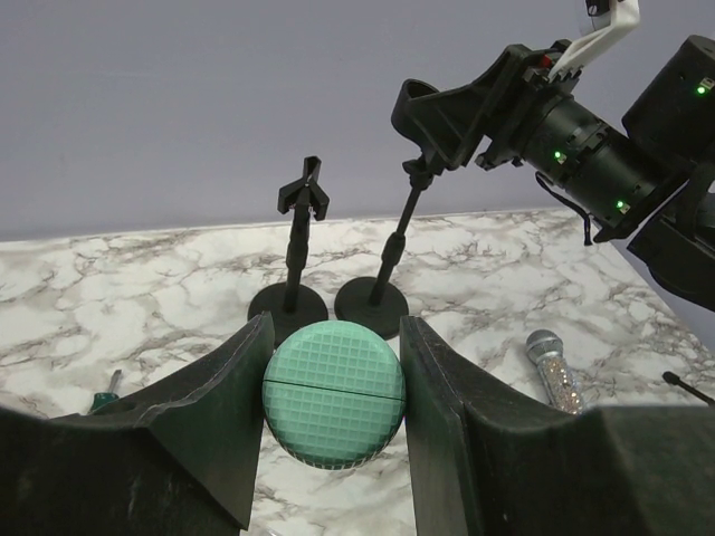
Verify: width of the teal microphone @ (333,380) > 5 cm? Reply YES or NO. NO
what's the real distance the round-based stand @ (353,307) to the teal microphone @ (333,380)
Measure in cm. I get 51.3 cm.
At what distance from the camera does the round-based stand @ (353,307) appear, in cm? Estimated at 62.2 cm.
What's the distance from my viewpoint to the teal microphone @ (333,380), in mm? Its depth is about 109 mm.
